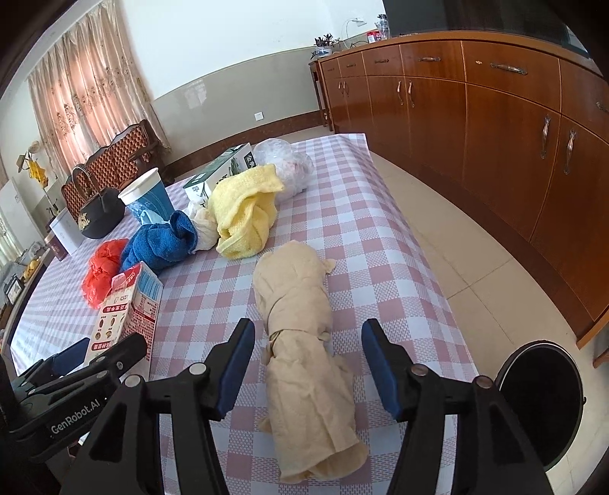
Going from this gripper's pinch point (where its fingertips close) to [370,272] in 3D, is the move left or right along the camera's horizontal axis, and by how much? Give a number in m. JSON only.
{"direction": "right", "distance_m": 0.041}

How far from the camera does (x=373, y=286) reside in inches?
5.74

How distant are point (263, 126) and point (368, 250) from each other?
256.7cm

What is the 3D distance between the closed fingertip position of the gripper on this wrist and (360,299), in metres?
0.037

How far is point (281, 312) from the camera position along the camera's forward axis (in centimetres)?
10.8

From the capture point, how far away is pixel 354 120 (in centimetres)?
146.8

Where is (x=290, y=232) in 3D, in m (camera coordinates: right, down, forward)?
(-0.015, -0.027, 0.209)

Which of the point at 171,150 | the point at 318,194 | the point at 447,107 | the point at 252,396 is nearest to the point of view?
the point at 252,396

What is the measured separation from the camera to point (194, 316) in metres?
0.164

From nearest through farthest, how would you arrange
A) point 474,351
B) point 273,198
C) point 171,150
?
1. point 273,198
2. point 474,351
3. point 171,150

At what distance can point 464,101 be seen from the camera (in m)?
0.540

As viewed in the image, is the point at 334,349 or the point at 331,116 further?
the point at 331,116

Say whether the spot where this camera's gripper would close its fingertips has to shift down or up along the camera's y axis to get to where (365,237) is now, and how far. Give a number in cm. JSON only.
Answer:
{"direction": "up", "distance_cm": 5.6}

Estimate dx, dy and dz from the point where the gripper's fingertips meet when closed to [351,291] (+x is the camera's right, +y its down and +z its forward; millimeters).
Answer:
(27, -18, 18)

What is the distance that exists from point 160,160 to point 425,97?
2476 mm

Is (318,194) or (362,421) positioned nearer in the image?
(362,421)

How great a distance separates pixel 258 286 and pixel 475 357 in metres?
0.611

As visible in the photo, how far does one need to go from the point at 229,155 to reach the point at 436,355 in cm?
31.6

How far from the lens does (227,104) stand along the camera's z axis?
1945mm

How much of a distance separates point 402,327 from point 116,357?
0.565 feet

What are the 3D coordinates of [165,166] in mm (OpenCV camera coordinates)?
(-1571, -1058, 2085)

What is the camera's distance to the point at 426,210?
902 mm

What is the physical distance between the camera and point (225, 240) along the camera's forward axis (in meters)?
0.181

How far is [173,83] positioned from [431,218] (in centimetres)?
265.0

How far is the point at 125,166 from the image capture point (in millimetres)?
1790

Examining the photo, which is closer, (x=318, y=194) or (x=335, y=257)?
(x=335, y=257)

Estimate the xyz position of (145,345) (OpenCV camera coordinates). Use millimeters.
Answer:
(-116, 60, 131)
